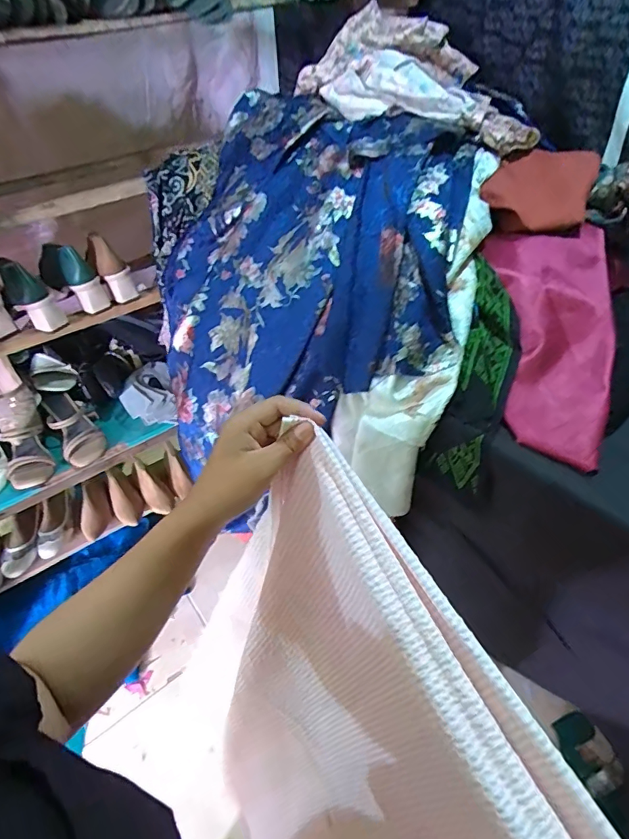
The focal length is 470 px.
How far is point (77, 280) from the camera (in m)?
0.94
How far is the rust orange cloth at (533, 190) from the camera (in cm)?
76.9
